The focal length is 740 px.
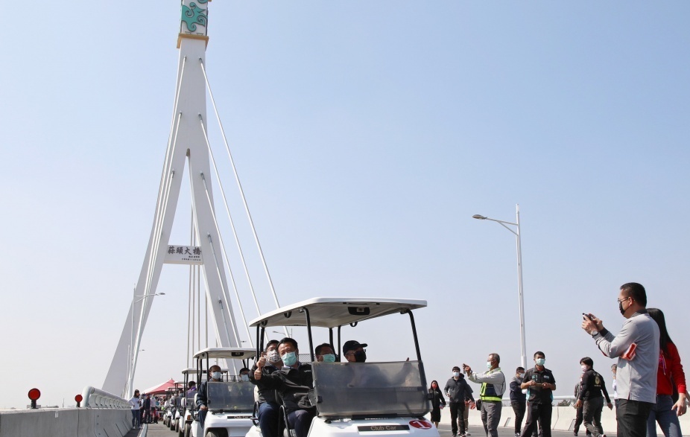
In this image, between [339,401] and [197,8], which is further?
[197,8]

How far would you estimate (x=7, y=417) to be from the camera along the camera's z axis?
18.9 feet

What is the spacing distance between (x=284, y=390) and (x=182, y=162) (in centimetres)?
2601

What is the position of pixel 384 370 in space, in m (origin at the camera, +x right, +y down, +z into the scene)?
(0.39, 1.49, 7.24)

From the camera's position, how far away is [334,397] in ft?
22.8

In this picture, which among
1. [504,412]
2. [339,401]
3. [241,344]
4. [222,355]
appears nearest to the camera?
[339,401]

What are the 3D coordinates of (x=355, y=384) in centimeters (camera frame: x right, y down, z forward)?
(10, 159, 707)

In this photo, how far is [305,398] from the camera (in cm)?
744

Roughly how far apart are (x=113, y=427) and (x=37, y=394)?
34.6ft

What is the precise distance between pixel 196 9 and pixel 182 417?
22.0 m

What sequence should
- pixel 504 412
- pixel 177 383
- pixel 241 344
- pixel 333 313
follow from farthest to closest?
pixel 177 383 > pixel 241 344 > pixel 504 412 > pixel 333 313

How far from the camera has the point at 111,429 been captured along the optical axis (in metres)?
16.7

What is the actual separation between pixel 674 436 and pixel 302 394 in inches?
141

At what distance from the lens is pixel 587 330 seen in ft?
19.1

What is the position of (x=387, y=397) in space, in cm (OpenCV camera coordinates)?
(40, 172, 711)

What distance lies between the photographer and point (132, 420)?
95.6ft

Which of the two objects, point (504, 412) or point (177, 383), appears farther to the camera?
point (177, 383)

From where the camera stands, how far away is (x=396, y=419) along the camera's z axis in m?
6.94

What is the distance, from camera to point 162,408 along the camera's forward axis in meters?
39.9

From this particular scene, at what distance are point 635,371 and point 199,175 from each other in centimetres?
2845

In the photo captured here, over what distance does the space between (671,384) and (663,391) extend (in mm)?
106

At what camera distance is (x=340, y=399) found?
274 inches

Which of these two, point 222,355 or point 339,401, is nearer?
point 339,401
